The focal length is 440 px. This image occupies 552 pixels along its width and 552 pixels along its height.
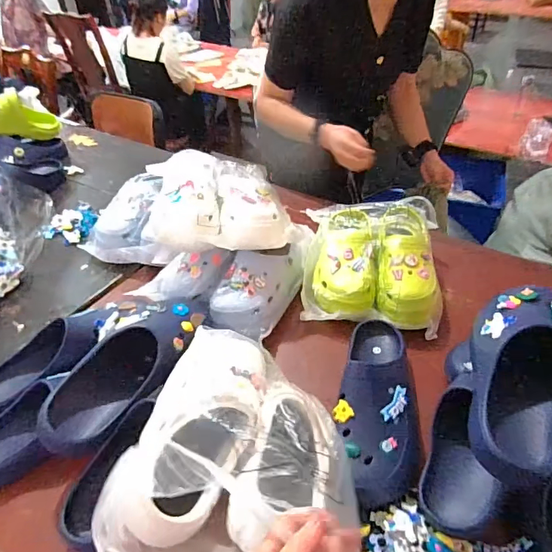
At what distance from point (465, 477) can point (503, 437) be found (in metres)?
0.100

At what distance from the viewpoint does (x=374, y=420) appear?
57.9 cm

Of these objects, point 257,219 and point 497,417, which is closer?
point 497,417

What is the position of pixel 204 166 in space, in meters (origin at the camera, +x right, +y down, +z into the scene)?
(-0.136, -0.208, 0.832)

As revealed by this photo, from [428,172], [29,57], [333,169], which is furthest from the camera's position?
[29,57]

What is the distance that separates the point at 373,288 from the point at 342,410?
29.4cm

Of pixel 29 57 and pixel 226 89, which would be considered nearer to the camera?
pixel 29 57

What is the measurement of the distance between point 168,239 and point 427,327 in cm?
47.5

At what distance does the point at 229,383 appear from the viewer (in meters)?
0.527

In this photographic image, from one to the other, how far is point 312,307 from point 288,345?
8.0cm

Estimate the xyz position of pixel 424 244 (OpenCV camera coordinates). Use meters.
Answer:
(0.272, -0.057, 0.799)

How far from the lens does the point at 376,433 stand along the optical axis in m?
0.571

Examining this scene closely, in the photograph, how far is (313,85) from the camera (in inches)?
43.04

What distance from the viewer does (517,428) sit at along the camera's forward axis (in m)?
0.472

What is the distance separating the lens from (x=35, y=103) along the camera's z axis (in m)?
1.444

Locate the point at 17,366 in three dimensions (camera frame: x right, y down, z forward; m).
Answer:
(-0.396, 0.139, 0.669)

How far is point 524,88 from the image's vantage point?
201.7 cm

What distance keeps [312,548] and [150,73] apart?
8.507 feet

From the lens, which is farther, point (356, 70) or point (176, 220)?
point (356, 70)

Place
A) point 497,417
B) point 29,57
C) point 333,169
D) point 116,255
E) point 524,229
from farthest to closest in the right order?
1. point 29,57
2. point 524,229
3. point 333,169
4. point 116,255
5. point 497,417

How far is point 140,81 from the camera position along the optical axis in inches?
96.09

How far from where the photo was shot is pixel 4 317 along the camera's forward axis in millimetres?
832

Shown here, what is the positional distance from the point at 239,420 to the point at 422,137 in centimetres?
105.9
